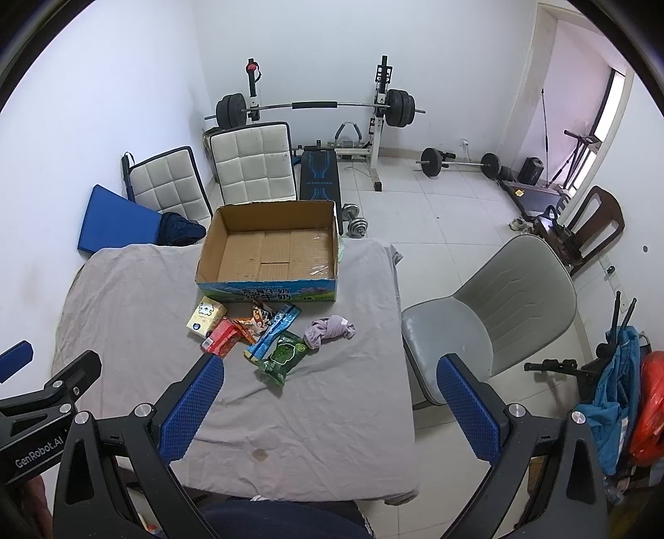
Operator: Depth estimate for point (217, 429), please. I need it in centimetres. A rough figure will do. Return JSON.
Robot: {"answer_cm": 48}
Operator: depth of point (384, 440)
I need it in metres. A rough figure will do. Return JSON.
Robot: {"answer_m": 0.50}
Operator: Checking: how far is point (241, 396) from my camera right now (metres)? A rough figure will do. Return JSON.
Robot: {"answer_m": 0.56}
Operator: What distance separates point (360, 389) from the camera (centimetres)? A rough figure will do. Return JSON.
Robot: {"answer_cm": 58}
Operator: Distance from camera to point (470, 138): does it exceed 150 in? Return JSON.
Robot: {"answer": false}
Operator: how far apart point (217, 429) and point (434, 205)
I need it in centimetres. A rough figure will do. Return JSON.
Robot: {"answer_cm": 212}
